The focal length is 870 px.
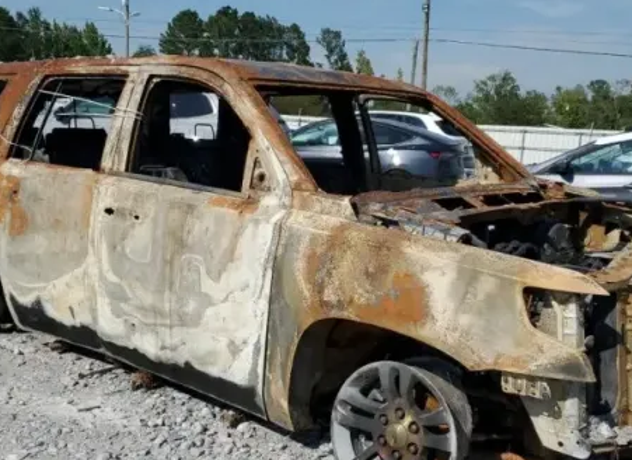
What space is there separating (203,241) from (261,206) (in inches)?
14.2

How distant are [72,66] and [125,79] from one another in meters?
0.61

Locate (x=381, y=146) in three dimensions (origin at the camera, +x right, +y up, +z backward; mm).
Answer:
(454, 571, -6000)

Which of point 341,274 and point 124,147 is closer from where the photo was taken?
point 341,274

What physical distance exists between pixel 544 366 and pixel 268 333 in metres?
1.32

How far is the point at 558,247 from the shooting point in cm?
415

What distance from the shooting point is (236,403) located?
410 centimetres

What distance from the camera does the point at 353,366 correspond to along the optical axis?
4062mm

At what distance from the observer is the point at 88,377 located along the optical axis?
5156 millimetres

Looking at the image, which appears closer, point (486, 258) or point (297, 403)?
point (486, 258)

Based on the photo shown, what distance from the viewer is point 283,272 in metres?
3.78

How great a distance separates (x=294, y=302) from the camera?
374 centimetres

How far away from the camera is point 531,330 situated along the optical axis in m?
3.06

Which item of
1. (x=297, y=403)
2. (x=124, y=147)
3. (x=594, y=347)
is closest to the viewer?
(x=594, y=347)

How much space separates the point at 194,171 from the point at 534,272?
259 centimetres

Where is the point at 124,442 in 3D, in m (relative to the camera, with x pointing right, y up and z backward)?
(-0.95, -1.05, -4.27)

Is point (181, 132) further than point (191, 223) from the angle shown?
Yes

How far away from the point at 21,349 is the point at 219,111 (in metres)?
2.02

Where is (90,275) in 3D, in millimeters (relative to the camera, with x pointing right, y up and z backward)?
(-1216, -247, -4728)

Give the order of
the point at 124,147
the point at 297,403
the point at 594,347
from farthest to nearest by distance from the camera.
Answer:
the point at 124,147 → the point at 297,403 → the point at 594,347

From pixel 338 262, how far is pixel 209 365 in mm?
967

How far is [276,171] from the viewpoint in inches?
156

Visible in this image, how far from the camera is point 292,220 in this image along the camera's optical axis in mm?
3804
